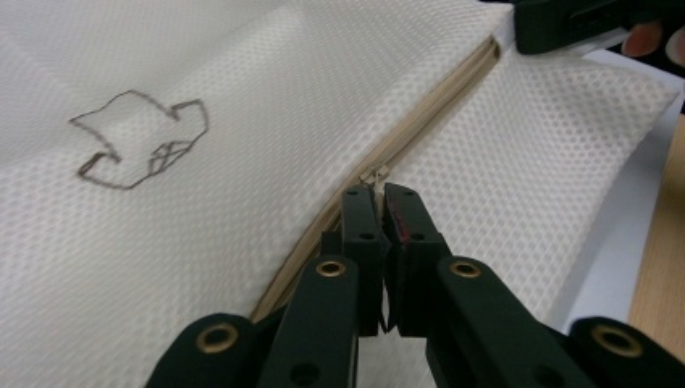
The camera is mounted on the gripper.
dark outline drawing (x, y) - (138, 141)
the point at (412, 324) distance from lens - 8cm
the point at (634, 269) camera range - 16cm
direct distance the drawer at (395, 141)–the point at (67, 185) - No drawer in view
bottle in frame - Nope
